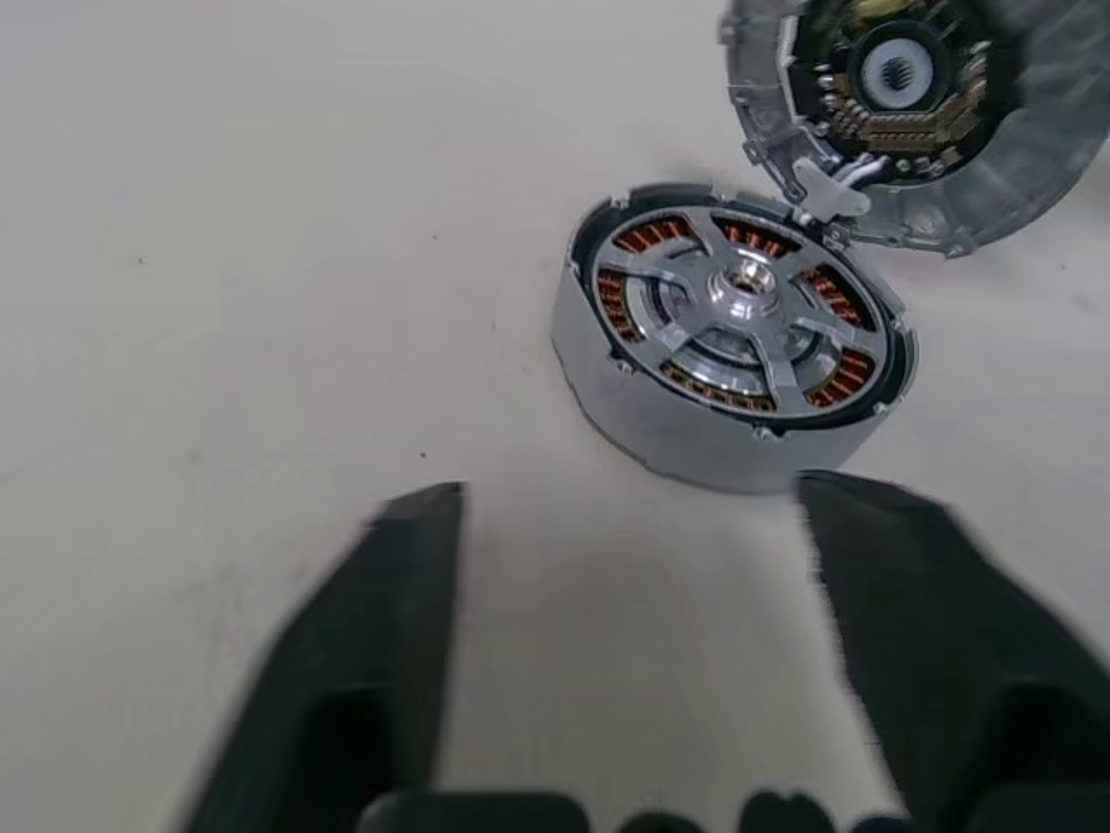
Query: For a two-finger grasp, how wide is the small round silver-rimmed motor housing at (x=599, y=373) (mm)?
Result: 86 mm, roughly.
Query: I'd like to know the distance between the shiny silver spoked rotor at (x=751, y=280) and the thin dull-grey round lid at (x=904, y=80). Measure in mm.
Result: They're about 59 mm apart.
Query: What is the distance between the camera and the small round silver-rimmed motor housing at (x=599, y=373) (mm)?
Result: Approximately 157 mm.
